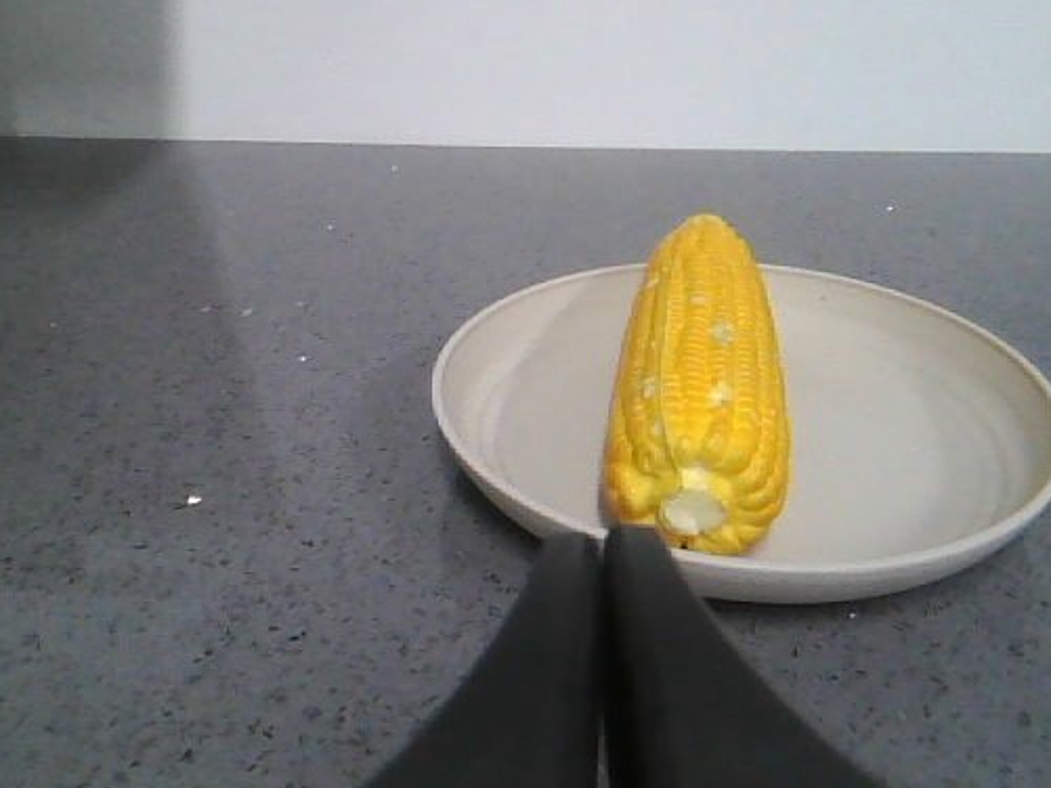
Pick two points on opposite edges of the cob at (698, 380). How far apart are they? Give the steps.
Real size ≈ 5.0 cm
Opposite edges: (616, 369), (783, 393)
Size in the image = √((783 − 616)² + (393 − 369)²) = 169 px
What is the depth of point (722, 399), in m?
0.275
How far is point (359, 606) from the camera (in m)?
0.266
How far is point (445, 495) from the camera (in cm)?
31.0
